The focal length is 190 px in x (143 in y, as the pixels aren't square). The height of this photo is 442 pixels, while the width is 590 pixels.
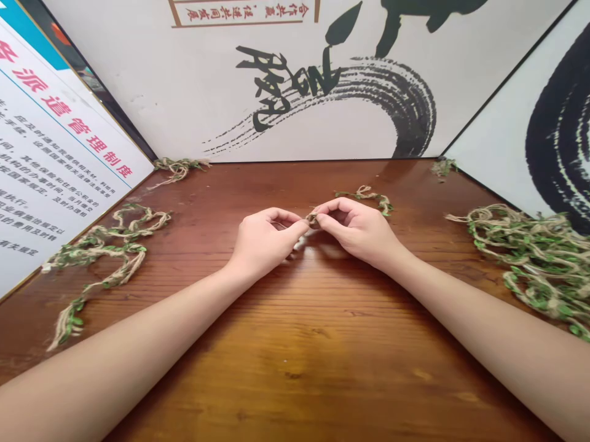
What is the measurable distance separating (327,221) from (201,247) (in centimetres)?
19.6

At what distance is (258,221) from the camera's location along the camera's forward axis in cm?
23.7

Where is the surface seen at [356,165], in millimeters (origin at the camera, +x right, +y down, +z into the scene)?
(150, -183, 492)

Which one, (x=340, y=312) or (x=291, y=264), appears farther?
(x=291, y=264)

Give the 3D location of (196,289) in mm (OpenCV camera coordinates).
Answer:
(-97, 89, 184)

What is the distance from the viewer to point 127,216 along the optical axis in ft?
1.102

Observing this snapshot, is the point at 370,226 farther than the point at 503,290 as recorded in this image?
No

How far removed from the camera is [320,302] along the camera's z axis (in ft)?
0.765

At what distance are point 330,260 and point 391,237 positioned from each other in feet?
0.302

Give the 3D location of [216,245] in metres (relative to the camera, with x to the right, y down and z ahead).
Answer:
(-0.120, 0.049, 0.289)

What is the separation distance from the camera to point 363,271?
26.8 cm

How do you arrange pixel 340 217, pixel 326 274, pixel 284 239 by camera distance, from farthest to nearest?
pixel 340 217, pixel 326 274, pixel 284 239

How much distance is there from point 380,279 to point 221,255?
22.1 centimetres

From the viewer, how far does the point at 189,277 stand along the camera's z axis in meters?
0.252

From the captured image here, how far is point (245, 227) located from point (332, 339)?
0.610ft

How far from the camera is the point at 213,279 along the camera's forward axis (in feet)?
0.633

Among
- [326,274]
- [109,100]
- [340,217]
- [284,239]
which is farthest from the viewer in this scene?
[109,100]

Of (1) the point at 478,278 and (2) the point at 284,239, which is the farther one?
(1) the point at 478,278

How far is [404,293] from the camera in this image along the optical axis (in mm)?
248

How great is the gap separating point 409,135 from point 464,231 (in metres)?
0.300

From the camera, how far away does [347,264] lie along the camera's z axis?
276 millimetres

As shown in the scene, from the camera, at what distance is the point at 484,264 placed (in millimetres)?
289

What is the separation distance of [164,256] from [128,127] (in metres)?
0.385
